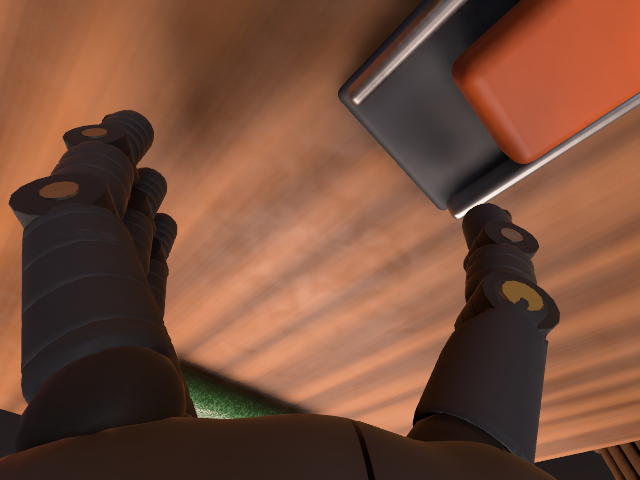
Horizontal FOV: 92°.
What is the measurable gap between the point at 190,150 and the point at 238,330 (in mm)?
160

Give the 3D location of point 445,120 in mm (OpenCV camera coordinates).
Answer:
(59, -56, 144)

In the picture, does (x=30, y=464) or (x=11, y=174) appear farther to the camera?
(x=11, y=174)

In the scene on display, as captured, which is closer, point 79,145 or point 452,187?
point 79,145

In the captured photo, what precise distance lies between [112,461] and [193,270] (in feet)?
0.666

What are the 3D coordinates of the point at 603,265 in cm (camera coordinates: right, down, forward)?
(19.0, 1.7, 20.6)

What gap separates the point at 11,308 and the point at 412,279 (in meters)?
0.325

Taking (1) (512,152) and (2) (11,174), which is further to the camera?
(2) (11,174)

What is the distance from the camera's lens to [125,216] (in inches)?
3.91

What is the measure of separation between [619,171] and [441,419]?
7.29 inches

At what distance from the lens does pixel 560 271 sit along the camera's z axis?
210 millimetres

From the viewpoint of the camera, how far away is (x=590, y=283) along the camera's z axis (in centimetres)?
21.6

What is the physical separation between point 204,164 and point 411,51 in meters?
0.116

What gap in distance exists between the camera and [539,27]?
0.310 feet

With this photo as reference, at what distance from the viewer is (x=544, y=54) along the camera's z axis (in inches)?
3.88

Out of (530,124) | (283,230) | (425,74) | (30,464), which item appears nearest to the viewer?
(30,464)

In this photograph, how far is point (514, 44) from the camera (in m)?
0.098

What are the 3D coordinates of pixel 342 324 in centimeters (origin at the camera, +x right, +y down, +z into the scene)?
(1.9, 7.0, 25.4)

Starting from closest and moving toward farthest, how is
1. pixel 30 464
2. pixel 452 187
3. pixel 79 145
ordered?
1. pixel 30 464
2. pixel 79 145
3. pixel 452 187

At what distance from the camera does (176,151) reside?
6.53 inches

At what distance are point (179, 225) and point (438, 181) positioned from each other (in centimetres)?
15.8

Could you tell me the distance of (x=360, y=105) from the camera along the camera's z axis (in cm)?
14.1

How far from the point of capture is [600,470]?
115.4cm
